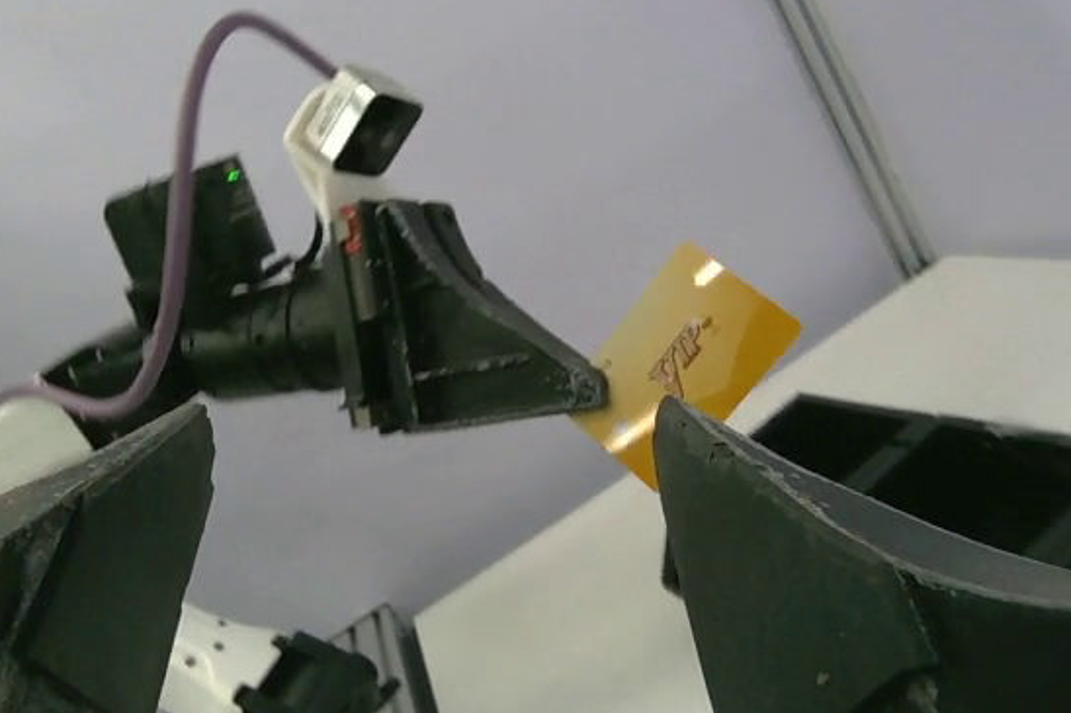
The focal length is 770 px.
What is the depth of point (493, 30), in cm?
80.5
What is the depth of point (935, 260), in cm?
89.3
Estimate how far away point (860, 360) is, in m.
0.759
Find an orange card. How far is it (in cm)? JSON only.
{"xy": [690, 352], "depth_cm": 28.3}
